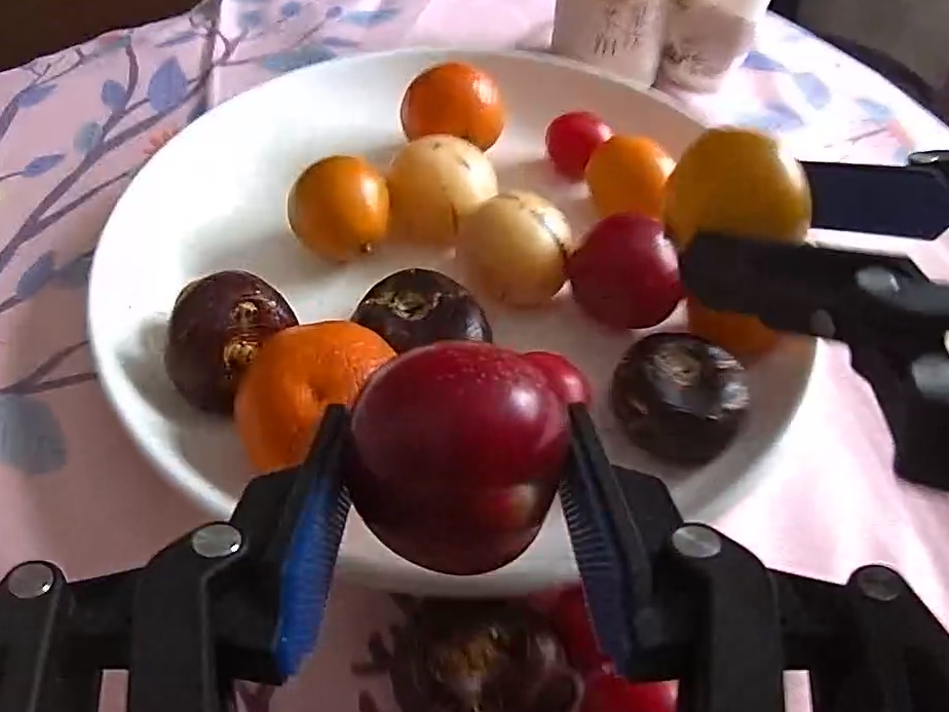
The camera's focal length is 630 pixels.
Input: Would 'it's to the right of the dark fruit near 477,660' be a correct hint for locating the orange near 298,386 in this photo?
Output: no
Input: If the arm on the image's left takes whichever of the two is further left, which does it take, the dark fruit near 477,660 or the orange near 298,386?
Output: the orange
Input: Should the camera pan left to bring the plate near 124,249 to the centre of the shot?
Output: yes
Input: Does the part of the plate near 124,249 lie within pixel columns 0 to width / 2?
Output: yes
